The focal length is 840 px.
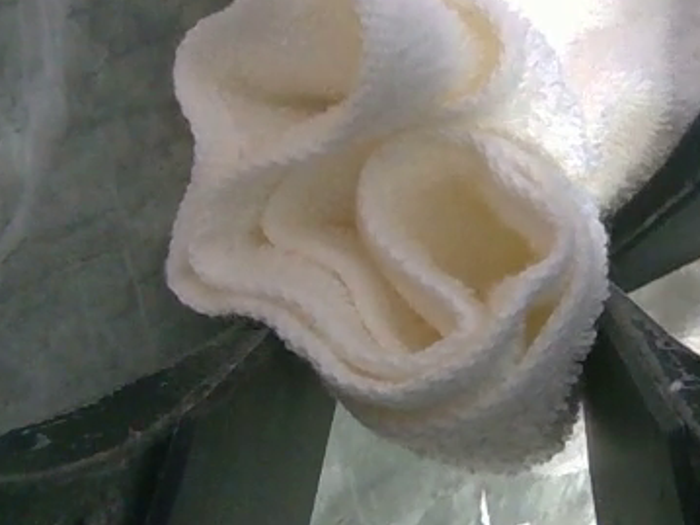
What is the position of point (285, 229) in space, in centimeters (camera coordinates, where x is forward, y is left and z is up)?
(11.7, 0.8, 0.5)

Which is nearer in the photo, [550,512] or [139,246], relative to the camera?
[139,246]

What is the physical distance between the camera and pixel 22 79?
116 millimetres

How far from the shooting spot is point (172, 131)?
0.131m

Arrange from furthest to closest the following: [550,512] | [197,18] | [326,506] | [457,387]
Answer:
[550,512] > [326,506] > [197,18] > [457,387]

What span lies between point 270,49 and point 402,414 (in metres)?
0.052

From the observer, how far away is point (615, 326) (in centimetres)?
11.0

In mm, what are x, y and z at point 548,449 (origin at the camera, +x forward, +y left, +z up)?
(121, -29, -27)

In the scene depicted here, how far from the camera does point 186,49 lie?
0.122m

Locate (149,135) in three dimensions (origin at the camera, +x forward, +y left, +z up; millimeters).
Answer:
(129, 29, 19)

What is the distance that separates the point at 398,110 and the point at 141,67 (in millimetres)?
39

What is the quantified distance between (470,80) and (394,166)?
0.016 m

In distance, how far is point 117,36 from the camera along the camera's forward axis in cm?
12.2

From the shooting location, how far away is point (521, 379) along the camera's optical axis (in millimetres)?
106

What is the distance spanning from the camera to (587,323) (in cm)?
11.2

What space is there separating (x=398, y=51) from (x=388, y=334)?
0.121ft

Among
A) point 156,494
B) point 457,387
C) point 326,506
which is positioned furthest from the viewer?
point 326,506

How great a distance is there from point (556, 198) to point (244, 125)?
0.043 meters

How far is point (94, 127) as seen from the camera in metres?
0.123

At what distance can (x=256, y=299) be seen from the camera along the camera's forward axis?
4.63 inches

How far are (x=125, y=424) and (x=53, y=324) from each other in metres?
0.047

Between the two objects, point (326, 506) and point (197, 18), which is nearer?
point (197, 18)
